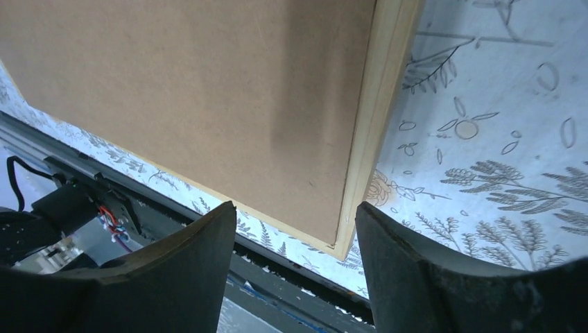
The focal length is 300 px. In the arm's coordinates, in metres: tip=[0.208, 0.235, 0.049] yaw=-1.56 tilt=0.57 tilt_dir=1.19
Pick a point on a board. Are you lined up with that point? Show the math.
Board: at (217, 84)
Spot straight below the gripper: (326, 169)
Gap right in the picture: about -0.077 m
Gap up in the picture: about 0.035 m
Picture right, in the arm's axes = (cos(yaw), sin(yaw)) = (cos(-1.56), sin(-1.56)) = (0.011, -1.000)
Picture up, in the arm's axes = (-sin(yaw), cos(yaw)) = (1.000, 0.011)
Move = gap right * picture right + gap up * picture up = -0.077 * (0.011, -1.000) + 0.035 * (1.000, 0.011) = (0.034, 0.077) m
New position = tip + move = (0.208, 0.235) + (0.034, 0.077) = (0.242, 0.312) m
Length of the move = sqrt(0.034^2 + 0.077^2) = 0.084 m
Lined up (within 0.02 m)? 0.084 >= 0.02, so no
